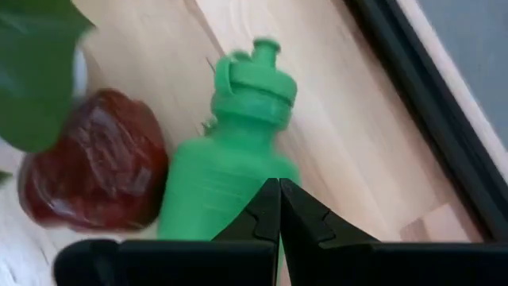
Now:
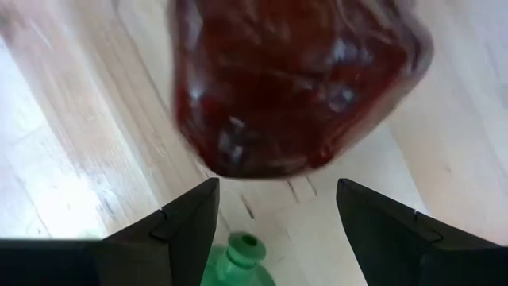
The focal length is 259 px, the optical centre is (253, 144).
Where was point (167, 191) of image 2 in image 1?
out of view
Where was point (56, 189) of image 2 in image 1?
out of view
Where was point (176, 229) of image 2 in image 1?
on the gripper
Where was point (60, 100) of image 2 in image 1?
out of view
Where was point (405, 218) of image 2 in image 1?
on the gripper
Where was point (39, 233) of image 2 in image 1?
out of view
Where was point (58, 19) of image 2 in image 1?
out of view
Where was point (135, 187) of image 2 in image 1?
out of view
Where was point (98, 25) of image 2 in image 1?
out of view
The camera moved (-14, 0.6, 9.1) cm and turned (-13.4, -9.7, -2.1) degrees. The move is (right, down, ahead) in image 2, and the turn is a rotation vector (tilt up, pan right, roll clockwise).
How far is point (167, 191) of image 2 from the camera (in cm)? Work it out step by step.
Same point in image 1: out of view, so can't triangulate
Estimated depth ≈ 15.1 cm
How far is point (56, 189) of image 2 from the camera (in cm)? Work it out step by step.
Same point in image 1: out of view, so can't triangulate
Estimated depth ≈ 16.8 cm
